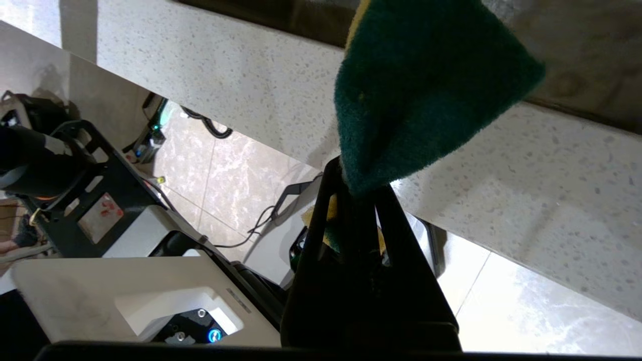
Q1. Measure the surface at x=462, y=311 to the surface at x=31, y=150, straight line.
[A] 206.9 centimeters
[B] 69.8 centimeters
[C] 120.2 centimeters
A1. [C]

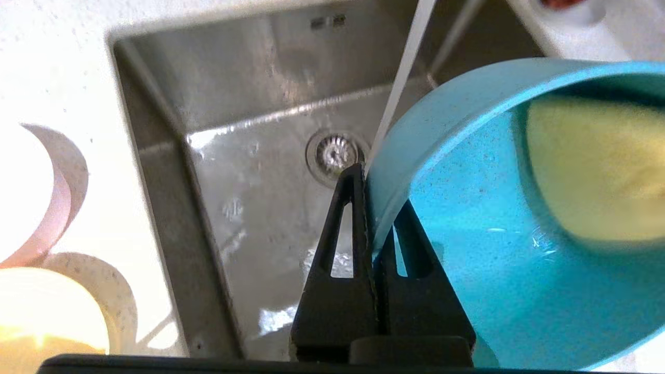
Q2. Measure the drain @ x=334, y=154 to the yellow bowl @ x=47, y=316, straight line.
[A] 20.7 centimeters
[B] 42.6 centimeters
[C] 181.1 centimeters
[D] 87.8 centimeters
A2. [B]

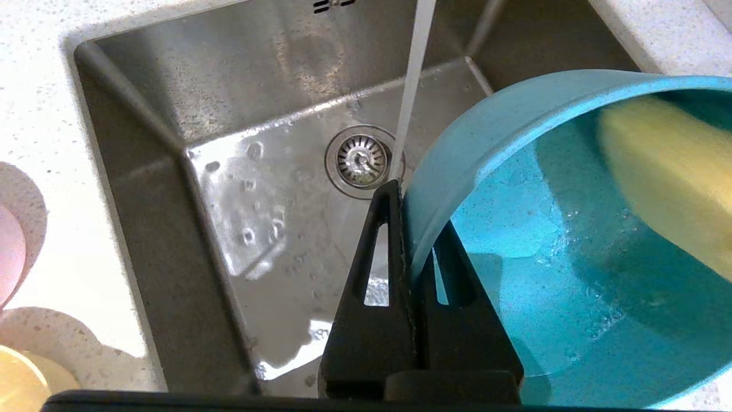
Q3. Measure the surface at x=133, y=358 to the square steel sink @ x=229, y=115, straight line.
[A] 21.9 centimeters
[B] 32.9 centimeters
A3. [B]

